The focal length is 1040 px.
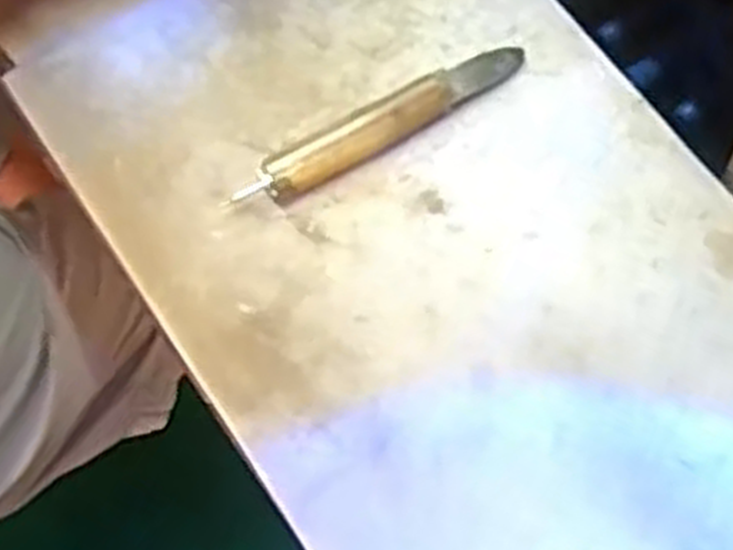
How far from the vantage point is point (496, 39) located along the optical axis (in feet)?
2.069

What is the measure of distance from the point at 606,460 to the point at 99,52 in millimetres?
380

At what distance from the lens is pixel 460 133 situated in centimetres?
59.9

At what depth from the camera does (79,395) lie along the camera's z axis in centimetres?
79.5

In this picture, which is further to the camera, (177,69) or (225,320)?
(177,69)

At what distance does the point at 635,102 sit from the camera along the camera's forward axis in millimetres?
600

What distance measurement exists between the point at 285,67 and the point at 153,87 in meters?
0.077

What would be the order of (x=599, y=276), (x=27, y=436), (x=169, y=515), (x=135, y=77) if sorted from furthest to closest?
1. (x=169, y=515)
2. (x=27, y=436)
3. (x=135, y=77)
4. (x=599, y=276)

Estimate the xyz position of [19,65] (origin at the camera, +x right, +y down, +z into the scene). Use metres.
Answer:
(-0.196, -0.118, 0.641)

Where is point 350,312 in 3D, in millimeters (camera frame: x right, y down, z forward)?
(-6, 21, 553)

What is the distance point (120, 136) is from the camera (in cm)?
61.7

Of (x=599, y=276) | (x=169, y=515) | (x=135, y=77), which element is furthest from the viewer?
(x=169, y=515)

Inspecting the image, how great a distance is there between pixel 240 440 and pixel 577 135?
0.254 meters

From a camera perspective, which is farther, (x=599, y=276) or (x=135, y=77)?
(x=135, y=77)

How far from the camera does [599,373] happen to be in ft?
1.738

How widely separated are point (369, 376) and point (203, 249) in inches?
4.58

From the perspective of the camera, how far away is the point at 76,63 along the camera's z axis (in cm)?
64.2

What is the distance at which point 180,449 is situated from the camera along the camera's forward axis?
3.928ft

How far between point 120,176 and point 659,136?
303 millimetres

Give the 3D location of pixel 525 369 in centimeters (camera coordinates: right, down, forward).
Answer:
(8.3, 4.9, 52.9)

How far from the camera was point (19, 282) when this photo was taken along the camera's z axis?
0.779 metres

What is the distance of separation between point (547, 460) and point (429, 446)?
0.059 m
